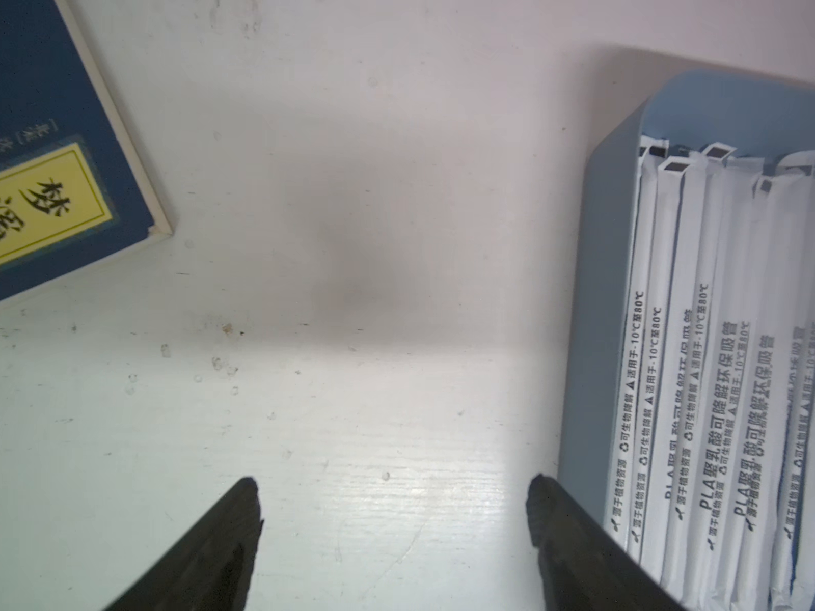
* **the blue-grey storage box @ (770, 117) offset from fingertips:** 16.7 centimeters to the right, 8.8 centimeters up, 11.1 centimeters forward
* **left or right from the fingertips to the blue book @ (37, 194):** Left
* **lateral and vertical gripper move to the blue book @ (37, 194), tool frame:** 14.3 centimeters to the left, 6.3 centimeters up
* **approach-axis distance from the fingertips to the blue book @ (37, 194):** 7.4 centimeters
